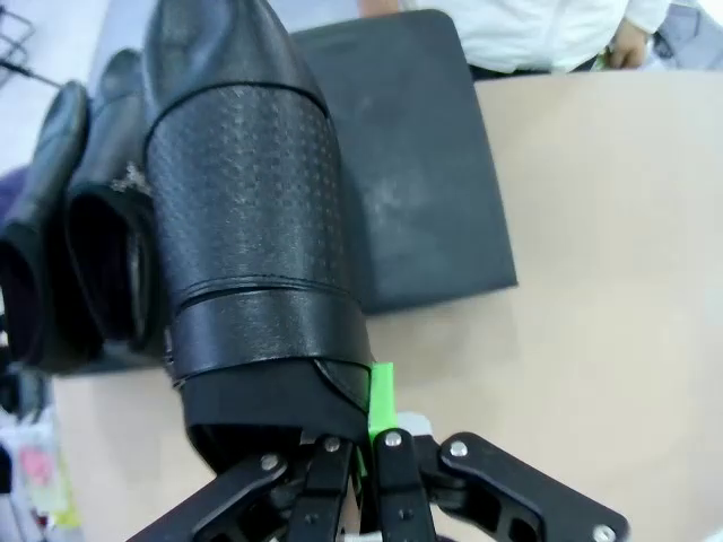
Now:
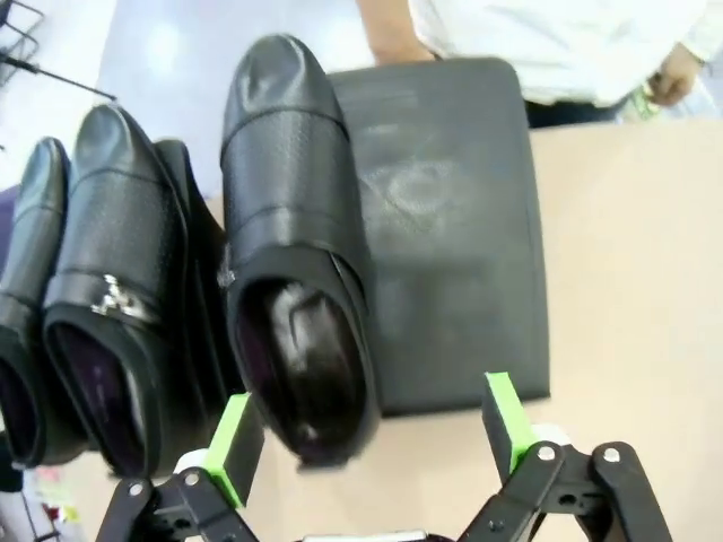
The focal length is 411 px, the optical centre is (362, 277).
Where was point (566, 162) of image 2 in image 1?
[521, 106]
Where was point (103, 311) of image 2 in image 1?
[122, 187]
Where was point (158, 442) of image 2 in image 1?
[158, 310]
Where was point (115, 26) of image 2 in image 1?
[105, 36]
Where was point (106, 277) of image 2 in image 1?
[128, 162]
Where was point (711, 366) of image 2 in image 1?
[677, 283]
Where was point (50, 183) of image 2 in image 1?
[72, 116]
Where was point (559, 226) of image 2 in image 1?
[518, 157]
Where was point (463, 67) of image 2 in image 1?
[423, 17]
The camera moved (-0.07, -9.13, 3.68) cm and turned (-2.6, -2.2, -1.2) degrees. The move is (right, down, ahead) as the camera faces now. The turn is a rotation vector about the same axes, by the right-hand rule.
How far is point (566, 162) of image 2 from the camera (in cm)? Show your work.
In image 1: (521, 106)
Lens distortion: too large to triangulate
Depth by eye ≈ 35.3 cm
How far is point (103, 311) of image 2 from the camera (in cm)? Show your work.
In image 1: (122, 187)
Lens distortion: too large to triangulate
Depth by eye ≈ 19.8 cm
